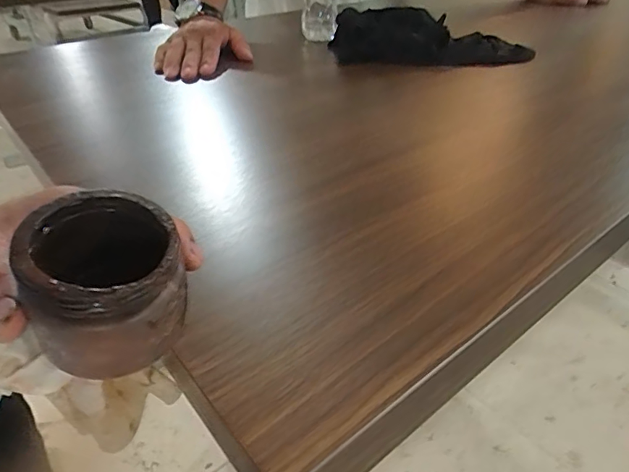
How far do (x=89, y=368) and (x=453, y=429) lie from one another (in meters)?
1.30

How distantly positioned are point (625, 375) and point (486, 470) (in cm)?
58.8

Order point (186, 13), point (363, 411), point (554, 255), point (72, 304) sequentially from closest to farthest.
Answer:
point (72, 304) < point (363, 411) < point (554, 255) < point (186, 13)

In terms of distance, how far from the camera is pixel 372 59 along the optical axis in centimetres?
67.1

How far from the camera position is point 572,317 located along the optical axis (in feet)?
5.07

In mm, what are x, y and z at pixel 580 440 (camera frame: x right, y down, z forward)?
(735, 564, 1243)

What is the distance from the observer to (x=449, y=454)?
4.028 feet

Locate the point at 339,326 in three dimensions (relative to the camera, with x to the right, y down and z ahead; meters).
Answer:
(0.014, 0.049, 0.253)

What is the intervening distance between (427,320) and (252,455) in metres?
0.12

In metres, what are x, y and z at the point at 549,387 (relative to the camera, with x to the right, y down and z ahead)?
(0.709, 0.458, 1.367)

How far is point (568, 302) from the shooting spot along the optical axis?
5.148 feet

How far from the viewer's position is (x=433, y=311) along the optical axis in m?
0.26

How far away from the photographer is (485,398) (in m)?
1.35

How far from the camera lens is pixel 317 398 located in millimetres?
215

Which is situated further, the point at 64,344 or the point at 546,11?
the point at 546,11

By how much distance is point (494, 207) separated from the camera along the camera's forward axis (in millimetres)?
357

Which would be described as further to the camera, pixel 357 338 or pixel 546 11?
pixel 546 11

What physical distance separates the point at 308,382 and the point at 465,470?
1.18m

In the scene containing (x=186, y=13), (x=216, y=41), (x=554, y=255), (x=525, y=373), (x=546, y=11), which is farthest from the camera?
(x=525, y=373)

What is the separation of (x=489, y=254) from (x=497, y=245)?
0.044 feet

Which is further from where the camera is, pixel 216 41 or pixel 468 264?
pixel 216 41

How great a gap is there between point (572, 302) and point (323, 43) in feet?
4.31

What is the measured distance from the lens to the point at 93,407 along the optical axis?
0.27 m
